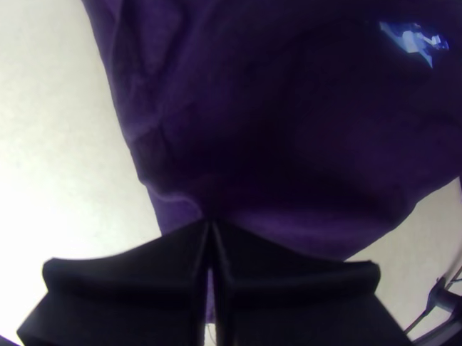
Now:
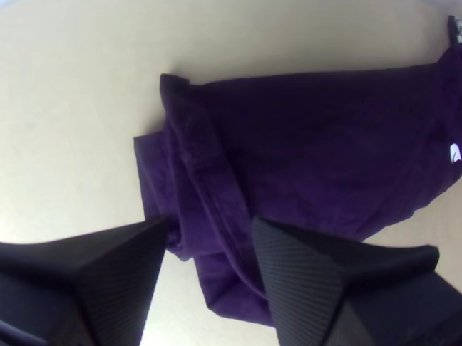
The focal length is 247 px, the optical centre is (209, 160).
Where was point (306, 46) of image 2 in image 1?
out of view
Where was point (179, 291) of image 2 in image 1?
[88, 72]
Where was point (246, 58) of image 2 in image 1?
out of view
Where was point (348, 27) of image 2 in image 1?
out of view
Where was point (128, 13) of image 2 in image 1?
out of view
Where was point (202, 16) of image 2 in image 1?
out of view
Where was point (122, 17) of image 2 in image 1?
out of view
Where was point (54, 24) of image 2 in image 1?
out of view
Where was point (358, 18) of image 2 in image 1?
out of view
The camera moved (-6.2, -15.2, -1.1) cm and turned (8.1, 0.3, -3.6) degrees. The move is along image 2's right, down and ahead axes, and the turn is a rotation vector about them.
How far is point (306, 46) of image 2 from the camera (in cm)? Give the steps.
Match in image 1: out of view, so can't triangulate
Estimated depth: about 22.7 cm
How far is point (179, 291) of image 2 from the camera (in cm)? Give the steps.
Match in image 1: (88, 72)
Lens distortion: too large to triangulate
Estimated depth: about 17.6 cm
